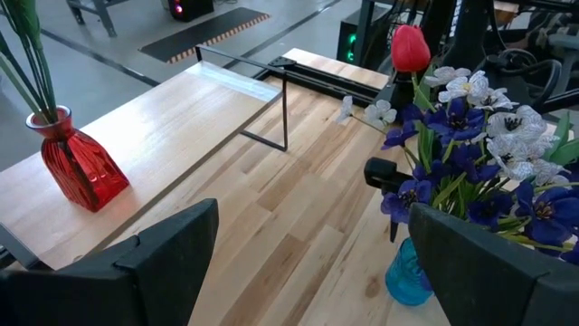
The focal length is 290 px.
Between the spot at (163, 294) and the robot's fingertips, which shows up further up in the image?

the robot's fingertips

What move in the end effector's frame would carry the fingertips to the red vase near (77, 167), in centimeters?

left by 23 cm; down by 5 cm; forward by 19 cm

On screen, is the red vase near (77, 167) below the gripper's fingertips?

no

